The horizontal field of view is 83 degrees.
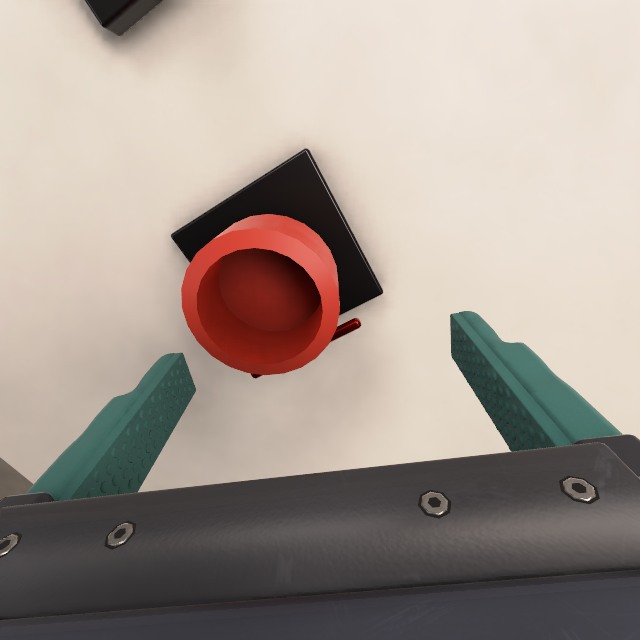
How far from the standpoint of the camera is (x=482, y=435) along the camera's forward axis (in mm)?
270

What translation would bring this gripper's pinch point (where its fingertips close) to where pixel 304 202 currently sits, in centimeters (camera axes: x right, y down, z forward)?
(-0.7, -7.7, 3.9)

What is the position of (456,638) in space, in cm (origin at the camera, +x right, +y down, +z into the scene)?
(1.5, 3.4, 3.9)

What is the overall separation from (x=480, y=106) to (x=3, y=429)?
15.43 inches

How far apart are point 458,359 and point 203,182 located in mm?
161

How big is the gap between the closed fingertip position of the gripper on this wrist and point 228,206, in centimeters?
9.8

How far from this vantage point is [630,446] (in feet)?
0.232

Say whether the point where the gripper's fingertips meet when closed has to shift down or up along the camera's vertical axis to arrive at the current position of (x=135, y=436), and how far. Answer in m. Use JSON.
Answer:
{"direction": "down", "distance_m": 0.022}

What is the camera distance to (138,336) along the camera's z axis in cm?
24.2

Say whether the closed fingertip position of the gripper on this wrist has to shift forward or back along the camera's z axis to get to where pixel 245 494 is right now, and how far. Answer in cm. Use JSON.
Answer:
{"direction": "back", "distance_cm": 9.0}

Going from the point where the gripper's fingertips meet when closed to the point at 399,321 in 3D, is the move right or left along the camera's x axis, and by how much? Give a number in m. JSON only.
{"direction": "right", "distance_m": 0.053}

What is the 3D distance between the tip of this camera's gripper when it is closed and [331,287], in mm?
29

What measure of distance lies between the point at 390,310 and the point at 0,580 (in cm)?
20.3

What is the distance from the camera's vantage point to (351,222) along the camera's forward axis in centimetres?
20.6

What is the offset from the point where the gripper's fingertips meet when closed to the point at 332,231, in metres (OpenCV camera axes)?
(0.008, -0.063, 0.045)

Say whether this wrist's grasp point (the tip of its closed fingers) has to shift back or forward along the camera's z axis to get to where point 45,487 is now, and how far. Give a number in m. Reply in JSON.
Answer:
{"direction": "back", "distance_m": 0.062}

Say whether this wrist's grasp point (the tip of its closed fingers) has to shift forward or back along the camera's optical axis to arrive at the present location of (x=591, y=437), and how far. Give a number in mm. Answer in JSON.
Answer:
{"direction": "back", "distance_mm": 77}

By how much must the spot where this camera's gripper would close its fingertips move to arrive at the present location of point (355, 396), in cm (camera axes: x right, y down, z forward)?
(2.7, 4.1, 10.6)

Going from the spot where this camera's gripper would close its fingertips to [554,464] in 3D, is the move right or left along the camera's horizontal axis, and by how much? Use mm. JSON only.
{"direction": "right", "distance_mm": 39}

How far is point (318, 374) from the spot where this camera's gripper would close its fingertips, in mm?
102
